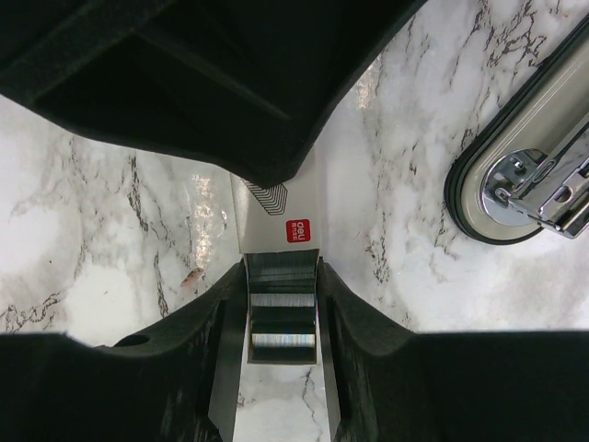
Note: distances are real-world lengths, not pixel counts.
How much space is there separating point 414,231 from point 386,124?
44 mm

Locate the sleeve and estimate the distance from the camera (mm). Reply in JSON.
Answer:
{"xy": [281, 216], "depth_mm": 129}

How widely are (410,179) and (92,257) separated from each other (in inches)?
5.36

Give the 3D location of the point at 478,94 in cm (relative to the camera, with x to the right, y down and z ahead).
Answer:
(6.5, -4.6, 12.9)

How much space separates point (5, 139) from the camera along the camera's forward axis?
13.9 cm

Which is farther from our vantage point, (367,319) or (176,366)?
(367,319)

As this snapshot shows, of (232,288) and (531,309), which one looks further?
(531,309)

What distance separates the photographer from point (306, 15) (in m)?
0.063

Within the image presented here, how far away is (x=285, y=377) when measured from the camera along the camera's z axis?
0.169 m

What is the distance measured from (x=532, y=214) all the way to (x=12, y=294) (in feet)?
0.691

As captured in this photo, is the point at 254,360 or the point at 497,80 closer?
the point at 497,80

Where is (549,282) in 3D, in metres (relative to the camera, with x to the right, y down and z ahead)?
(0.107, 0.025, 0.151)

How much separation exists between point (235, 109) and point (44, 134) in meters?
0.103

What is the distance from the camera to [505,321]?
15.7cm

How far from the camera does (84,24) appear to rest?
4.2 centimetres

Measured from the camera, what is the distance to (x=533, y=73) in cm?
12.7

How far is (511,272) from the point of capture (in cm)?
15.0

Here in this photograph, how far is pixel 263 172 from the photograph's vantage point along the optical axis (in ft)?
0.353
